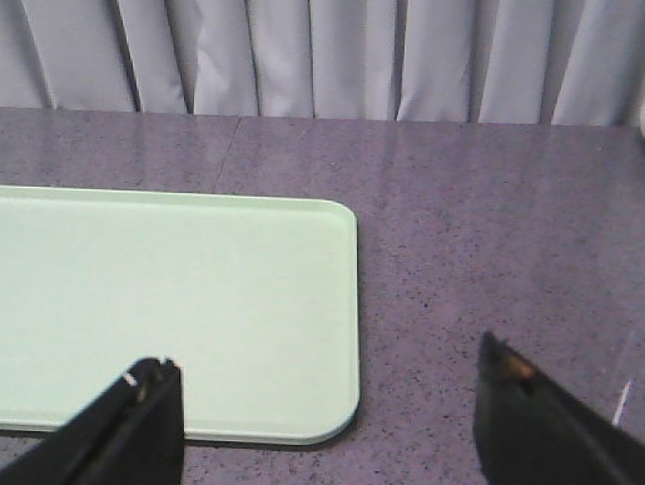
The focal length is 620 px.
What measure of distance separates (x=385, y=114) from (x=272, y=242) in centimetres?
29.9

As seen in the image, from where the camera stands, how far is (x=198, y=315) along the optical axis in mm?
432

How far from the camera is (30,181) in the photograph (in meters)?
0.594

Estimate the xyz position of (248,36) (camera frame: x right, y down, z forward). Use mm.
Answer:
(-85, -237, 706)

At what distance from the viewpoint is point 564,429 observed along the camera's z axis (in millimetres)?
84

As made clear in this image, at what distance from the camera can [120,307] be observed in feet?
1.427

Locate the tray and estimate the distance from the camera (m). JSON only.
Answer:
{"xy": [129, 306], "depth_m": 0.437}

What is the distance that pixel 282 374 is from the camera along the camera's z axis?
15.25 inches

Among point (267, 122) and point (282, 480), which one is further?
point (267, 122)

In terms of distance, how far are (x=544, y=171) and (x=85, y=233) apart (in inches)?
17.64

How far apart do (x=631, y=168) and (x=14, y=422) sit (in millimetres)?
604

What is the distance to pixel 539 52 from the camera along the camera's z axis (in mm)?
689

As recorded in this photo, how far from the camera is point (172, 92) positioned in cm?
73.7

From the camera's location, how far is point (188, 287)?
0.457m

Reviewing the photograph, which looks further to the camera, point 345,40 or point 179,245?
point 345,40

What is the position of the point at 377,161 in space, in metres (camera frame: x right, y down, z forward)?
(0.058, -0.086, 0.653)

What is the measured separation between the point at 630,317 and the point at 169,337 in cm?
32.2

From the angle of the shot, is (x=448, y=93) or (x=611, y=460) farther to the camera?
(x=448, y=93)
